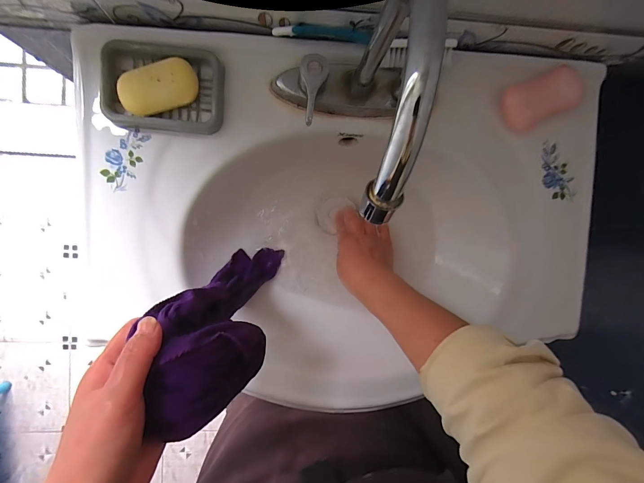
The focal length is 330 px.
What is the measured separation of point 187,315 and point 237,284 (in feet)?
0.49

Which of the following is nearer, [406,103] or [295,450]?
[406,103]

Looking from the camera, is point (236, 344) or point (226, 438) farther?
point (226, 438)

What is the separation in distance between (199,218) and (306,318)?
0.19m

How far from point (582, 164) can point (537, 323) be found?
7.89 inches

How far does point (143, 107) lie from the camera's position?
337 mm

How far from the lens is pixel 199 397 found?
0.23 metres

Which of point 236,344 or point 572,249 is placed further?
point 572,249

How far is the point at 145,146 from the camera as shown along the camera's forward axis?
36.0cm

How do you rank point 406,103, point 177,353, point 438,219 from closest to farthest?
point 406,103 < point 177,353 < point 438,219

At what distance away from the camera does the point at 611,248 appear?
1.692 feet

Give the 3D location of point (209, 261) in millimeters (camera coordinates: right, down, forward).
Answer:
(-138, 24, 406)

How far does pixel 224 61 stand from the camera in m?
0.35

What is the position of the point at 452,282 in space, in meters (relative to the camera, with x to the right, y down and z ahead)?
(0.176, 0.056, 0.450)

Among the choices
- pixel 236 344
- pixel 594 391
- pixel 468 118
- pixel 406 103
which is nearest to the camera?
pixel 406 103

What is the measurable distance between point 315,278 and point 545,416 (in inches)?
12.12

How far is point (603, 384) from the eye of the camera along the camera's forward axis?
512mm

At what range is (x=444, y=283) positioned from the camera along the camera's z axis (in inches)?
17.94

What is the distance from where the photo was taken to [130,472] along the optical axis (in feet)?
0.64

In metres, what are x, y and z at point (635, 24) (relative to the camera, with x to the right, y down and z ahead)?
(0.429, -0.298, 0.454)

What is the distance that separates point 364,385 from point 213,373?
8.91 inches

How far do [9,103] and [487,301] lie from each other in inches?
55.92

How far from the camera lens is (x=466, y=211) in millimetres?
432
